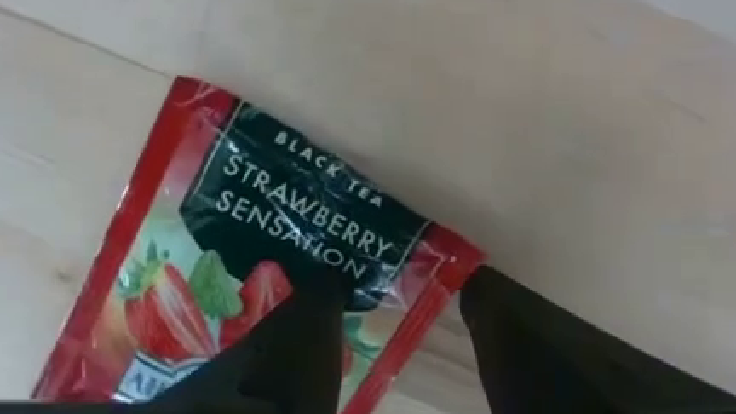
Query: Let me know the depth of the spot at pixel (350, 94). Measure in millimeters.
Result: 89 mm.
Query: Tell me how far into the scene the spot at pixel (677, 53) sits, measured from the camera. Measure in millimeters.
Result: 86 mm.
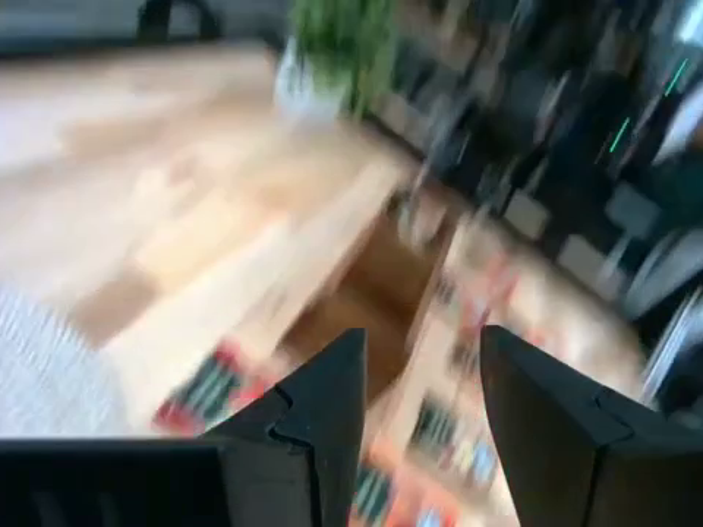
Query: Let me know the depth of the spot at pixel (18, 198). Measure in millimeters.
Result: 307 mm.
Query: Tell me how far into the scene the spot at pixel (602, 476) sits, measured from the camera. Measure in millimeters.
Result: 56 mm.
